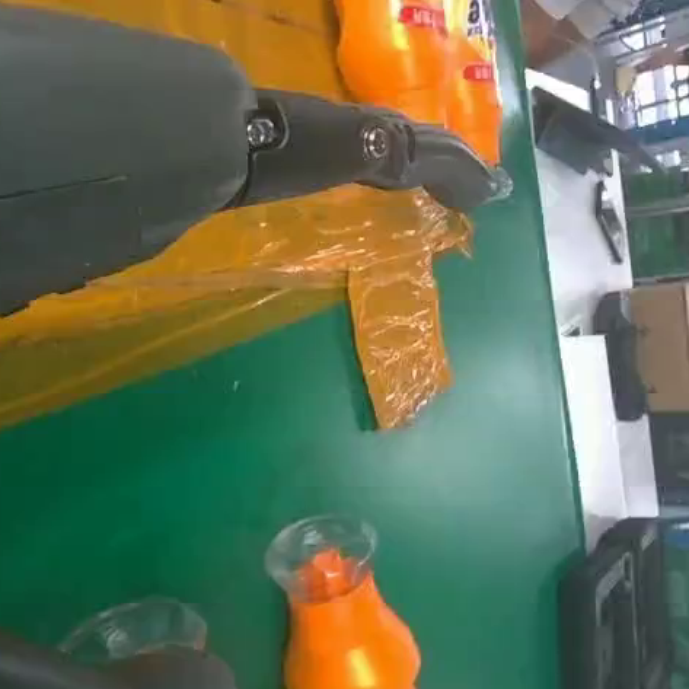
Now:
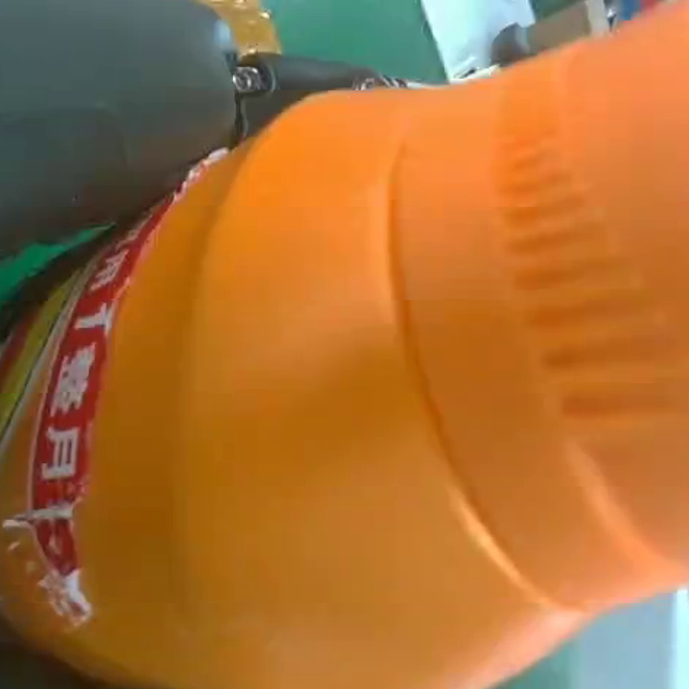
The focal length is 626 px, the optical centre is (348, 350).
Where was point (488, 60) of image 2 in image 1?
[591, 328]
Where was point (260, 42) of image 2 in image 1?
[428, 315]
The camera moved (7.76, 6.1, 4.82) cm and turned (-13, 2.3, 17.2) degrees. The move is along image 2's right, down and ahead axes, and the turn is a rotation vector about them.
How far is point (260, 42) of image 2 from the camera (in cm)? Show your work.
Same point in image 1: (428, 315)
Lens distortion: small
With the camera's turn undone = (428, 315) rotated by (13, -2.3, -17.2) degrees = (369, 151)
Parallax in x = 369 - 260 = 109 px
Pixels from centre = 369 - 348 = 21 px
Depth = (focal length * move right - pixels from centre * move ahead) / parallax = (626 * 7.76 - 21 * 4.82) / 109 = (4857.76 - 101.22) / 109 = 4756.54 / 109 = 43.6 cm
